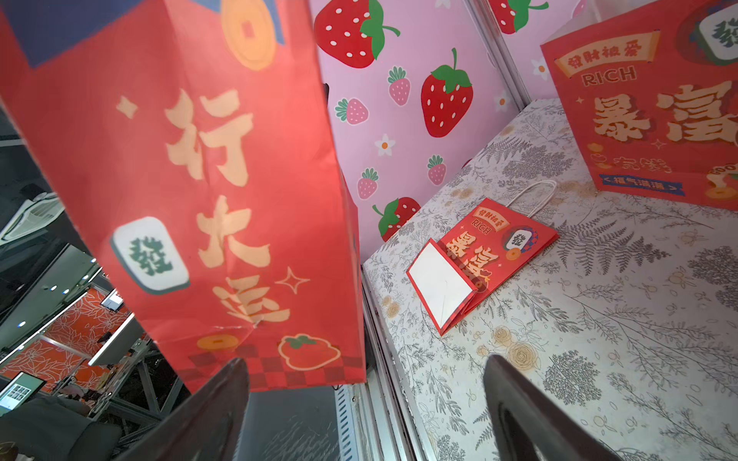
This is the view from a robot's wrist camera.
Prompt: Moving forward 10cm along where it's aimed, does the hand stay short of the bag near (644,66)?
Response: yes

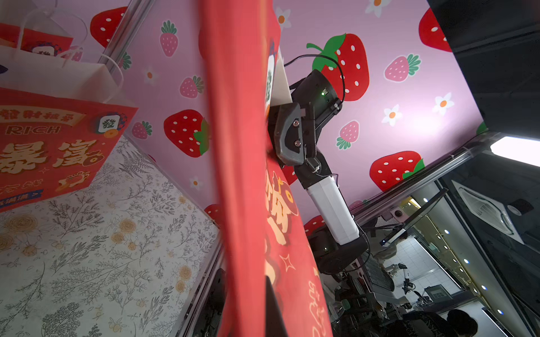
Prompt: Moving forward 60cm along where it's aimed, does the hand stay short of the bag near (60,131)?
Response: no

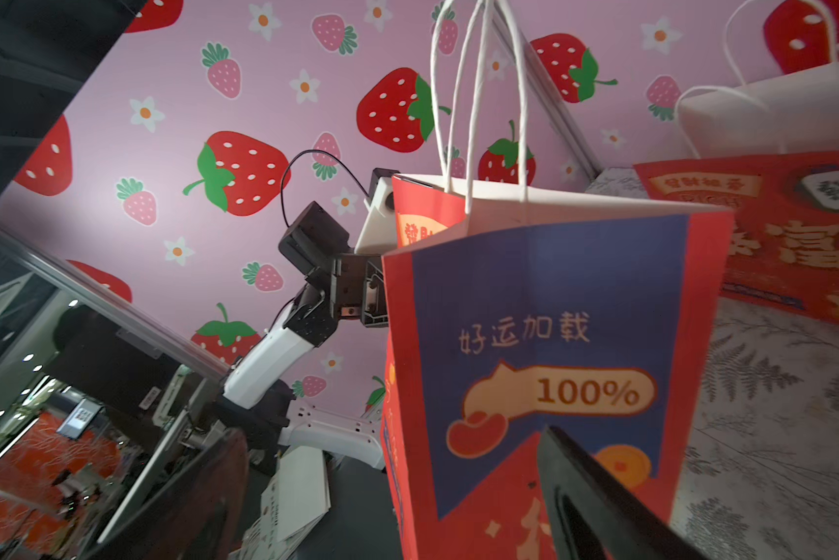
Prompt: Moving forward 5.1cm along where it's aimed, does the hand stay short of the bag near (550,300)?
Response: no

